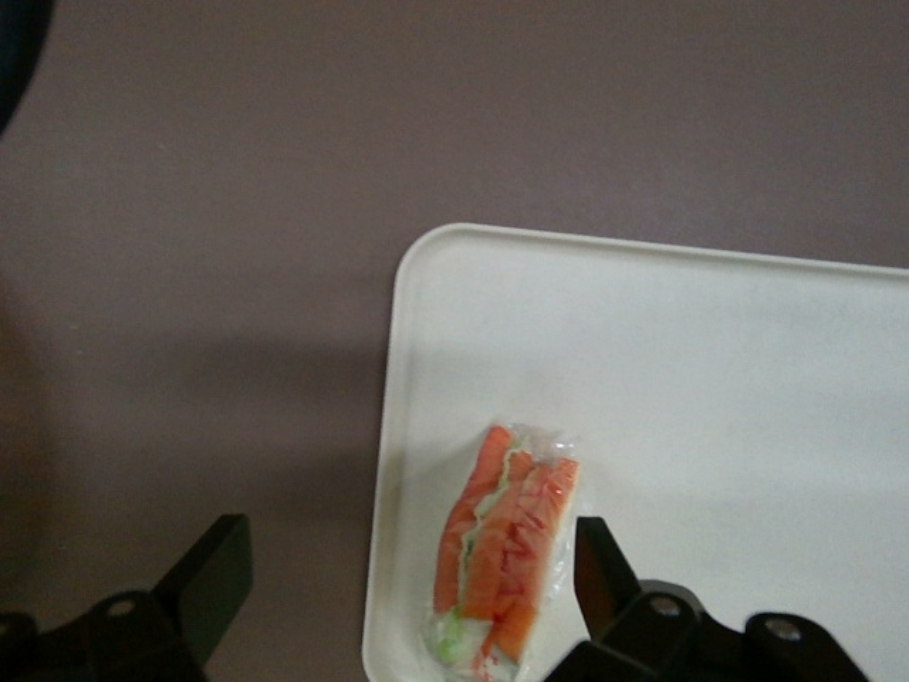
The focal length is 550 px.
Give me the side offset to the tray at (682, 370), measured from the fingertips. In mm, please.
131 right
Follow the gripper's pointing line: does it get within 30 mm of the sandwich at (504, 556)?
Nope.
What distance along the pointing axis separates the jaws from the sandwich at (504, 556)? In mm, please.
54
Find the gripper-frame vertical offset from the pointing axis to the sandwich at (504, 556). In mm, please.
41 down
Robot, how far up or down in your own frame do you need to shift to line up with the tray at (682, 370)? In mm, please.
20 up
